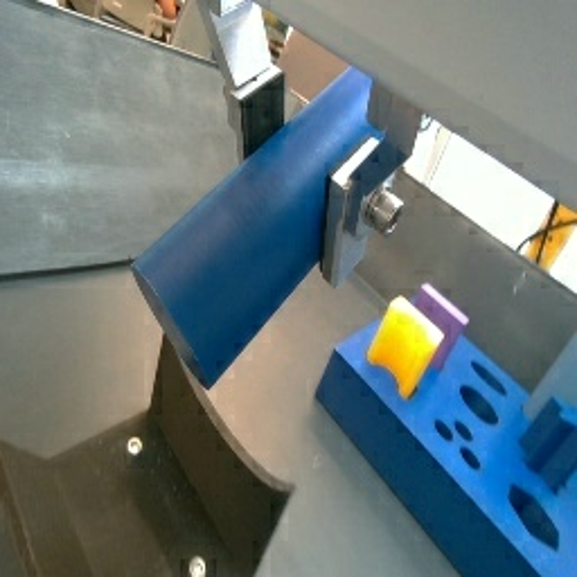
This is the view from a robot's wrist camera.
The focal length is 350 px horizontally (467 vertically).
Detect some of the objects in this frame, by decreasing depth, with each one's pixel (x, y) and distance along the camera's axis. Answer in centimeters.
purple plastic piece: [433, 305], 38.0 cm
yellow plastic piece: [404, 341], 33.3 cm
blue block with holes: [451, 454], 29.9 cm

